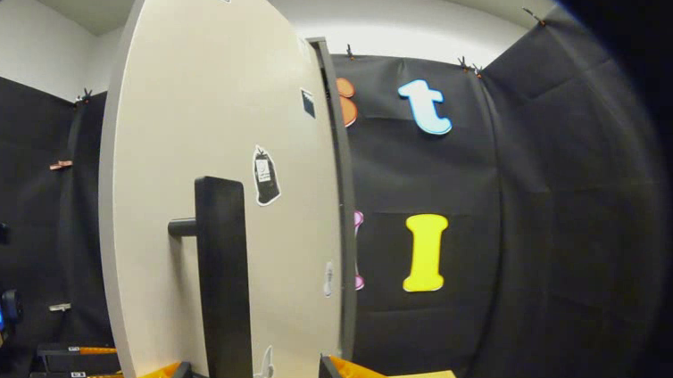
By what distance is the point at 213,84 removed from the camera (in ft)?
0.606

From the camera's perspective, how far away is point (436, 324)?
0.920 meters

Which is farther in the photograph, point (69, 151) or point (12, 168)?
point (69, 151)

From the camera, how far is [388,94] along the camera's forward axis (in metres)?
1.073

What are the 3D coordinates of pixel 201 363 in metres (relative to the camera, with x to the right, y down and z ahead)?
(-0.073, 0.116, 0.124)

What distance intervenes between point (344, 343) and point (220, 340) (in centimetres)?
33.2

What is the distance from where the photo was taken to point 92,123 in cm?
90.8

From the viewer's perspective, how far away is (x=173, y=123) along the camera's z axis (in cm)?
14.2

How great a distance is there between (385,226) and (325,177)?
64.0cm

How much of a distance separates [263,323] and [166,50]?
242 mm

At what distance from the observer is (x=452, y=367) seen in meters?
0.895

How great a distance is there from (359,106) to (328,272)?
2.788 ft

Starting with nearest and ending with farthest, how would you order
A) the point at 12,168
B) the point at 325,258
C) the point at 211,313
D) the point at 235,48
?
the point at 211,313
the point at 235,48
the point at 325,258
the point at 12,168

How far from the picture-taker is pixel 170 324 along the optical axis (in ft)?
0.370

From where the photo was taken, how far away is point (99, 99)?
94.0 centimetres

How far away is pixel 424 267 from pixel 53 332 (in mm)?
1480

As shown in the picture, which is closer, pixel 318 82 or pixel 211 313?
pixel 211 313

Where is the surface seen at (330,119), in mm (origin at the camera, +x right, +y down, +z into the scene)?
(-4, -122, 437)

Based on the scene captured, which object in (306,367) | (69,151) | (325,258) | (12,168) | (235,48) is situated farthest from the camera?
(69,151)

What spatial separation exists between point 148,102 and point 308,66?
32.6cm

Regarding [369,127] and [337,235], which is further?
[369,127]

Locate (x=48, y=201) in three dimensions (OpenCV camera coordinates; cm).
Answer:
(-114.3, -0.1, 72.4)

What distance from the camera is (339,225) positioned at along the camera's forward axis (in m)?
0.405
